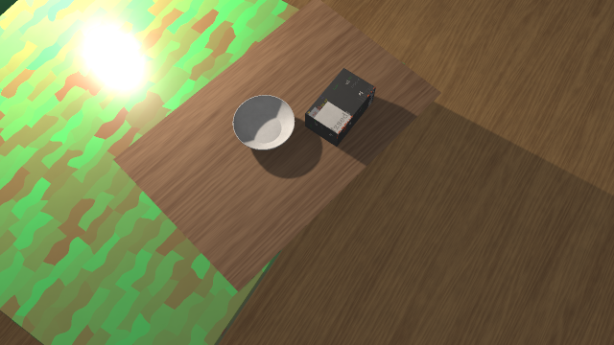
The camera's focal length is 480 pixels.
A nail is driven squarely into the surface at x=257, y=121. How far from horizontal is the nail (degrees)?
around 88°
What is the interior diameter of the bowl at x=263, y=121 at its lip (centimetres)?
around 13.2cm
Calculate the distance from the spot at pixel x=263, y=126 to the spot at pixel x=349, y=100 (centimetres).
around 20.0cm
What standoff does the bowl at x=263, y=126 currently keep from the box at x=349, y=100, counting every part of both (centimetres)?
around 2.3cm
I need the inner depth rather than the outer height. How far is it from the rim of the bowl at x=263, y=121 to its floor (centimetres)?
around 3.1cm
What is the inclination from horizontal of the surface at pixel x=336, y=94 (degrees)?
around 0°
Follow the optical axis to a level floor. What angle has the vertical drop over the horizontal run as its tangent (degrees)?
around 68°
